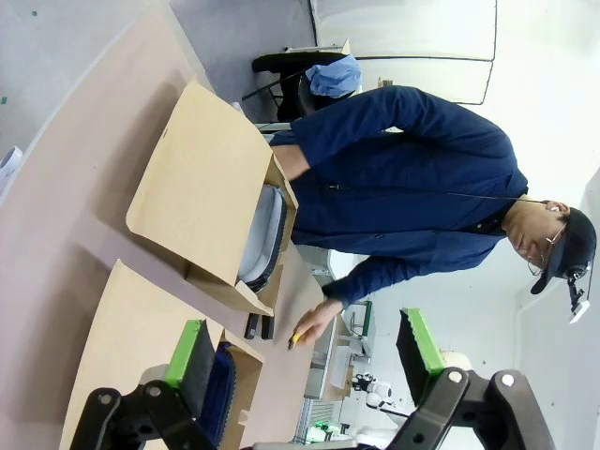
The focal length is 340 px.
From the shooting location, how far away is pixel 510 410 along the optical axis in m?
0.076

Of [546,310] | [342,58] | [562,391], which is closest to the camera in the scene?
[342,58]

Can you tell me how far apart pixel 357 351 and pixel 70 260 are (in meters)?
2.671

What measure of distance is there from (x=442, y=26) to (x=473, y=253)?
9.814 feet

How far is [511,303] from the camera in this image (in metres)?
3.595

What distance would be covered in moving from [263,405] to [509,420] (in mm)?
855

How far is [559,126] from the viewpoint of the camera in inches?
113.23

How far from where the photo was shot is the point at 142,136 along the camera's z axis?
1.275ft

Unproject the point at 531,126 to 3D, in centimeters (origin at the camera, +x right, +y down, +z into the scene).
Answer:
(255.6, -114.9, 302.8)

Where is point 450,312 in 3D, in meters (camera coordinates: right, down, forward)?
(1.794, 0.984, 3.705)

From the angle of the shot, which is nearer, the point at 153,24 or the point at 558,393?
the point at 153,24

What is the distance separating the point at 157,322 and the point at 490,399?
1.112 ft

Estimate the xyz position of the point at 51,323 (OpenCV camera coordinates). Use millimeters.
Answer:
(-253, 96, 272)

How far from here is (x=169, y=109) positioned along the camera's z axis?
430 mm

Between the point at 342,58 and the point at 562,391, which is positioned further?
the point at 562,391

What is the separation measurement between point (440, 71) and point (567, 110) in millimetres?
1532

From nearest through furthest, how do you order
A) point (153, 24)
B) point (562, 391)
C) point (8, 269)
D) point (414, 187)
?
point (8, 269) → point (153, 24) → point (414, 187) → point (562, 391)

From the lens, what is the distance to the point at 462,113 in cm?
68.8

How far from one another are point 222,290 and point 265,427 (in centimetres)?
57.1

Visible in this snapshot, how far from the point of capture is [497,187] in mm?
748

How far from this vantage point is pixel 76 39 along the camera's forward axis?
79.6 cm

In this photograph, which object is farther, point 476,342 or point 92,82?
point 476,342

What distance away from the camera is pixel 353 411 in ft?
9.351
